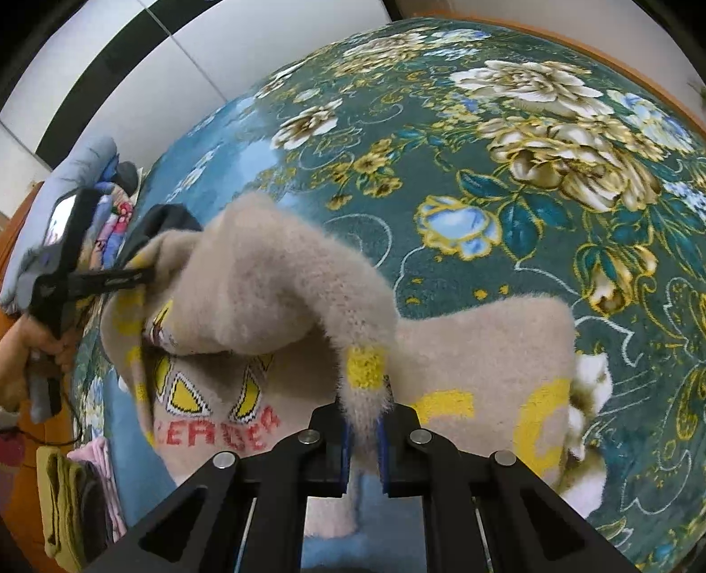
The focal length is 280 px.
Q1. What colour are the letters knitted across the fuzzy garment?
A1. The letters are red.

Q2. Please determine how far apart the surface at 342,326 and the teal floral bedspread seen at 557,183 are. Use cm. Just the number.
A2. 26.7

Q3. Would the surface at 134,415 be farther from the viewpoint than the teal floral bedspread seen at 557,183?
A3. Yes.

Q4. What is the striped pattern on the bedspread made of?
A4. It isn't striped; it has a floral pattern.

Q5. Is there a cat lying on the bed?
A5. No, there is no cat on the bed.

